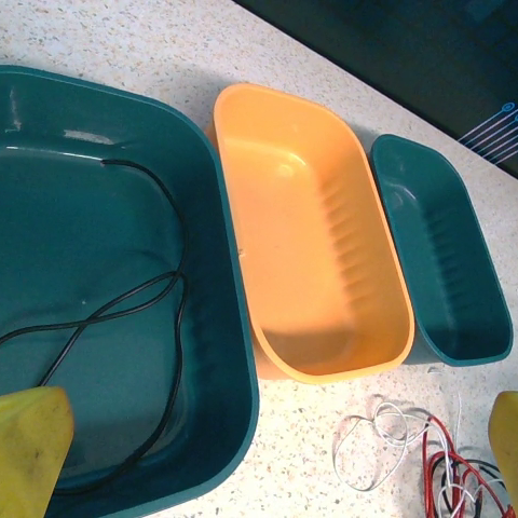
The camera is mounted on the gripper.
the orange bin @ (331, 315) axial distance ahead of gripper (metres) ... 0.256
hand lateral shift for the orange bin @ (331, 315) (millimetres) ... 48 to the right
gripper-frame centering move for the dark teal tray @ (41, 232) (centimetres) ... 15.5 to the left; 3.6 down
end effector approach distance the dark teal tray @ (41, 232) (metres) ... 0.179
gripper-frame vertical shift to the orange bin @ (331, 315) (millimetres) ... 151 down
